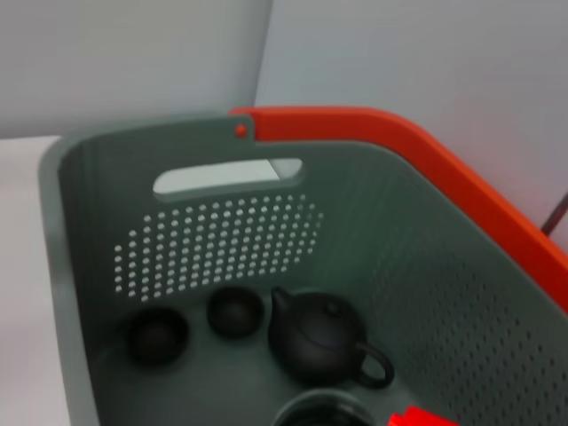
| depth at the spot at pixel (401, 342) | 45.7 centimeters. |
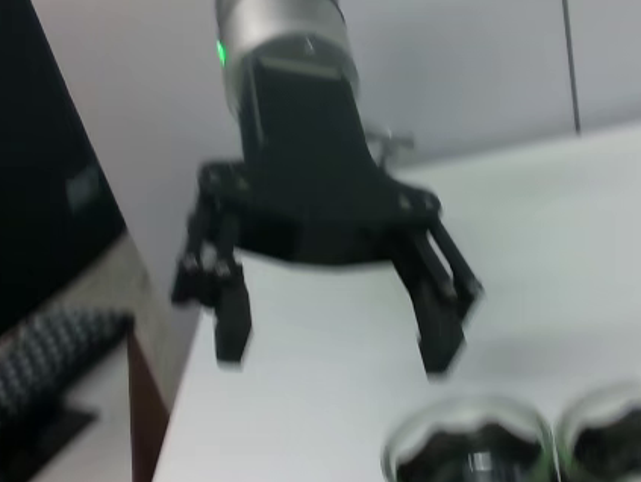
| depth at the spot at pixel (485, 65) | 72.8 centimeters. |
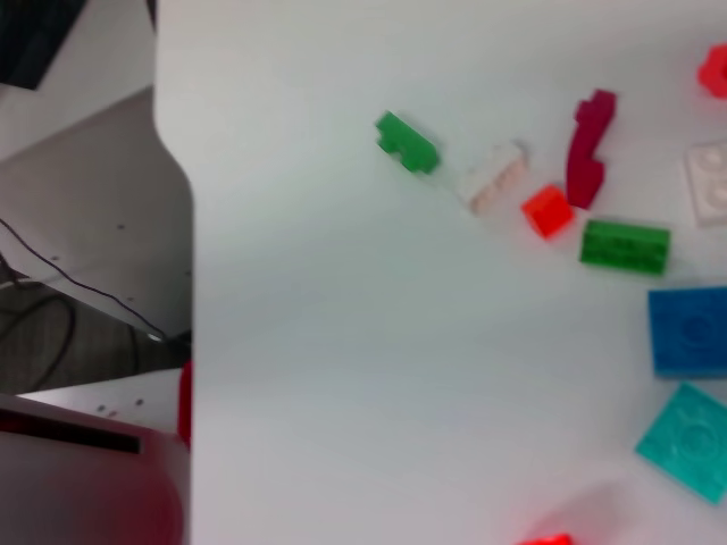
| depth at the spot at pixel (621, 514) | 24.6 centimeters. |
